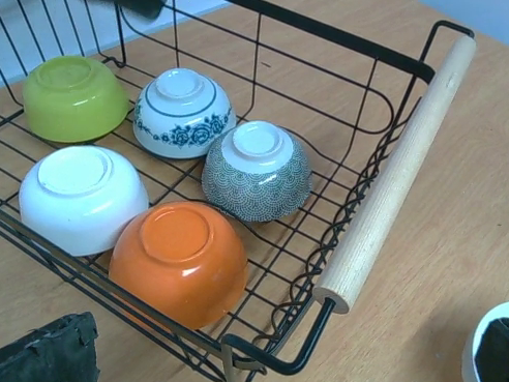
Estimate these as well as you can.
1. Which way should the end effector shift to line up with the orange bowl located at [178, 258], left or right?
Left
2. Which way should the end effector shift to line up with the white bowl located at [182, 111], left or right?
Left
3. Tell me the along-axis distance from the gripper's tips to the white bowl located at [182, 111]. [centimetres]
34.8 centimetres
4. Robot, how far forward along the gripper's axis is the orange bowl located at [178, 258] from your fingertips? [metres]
0.180 metres
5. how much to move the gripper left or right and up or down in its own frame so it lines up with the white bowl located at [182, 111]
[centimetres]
11.3 centimetres left, 3.4 centimetres down
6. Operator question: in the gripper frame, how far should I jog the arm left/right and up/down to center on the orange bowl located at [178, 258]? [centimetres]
8.3 centimetres left, 10.3 centimetres down
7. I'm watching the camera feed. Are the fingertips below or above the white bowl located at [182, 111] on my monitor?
Below
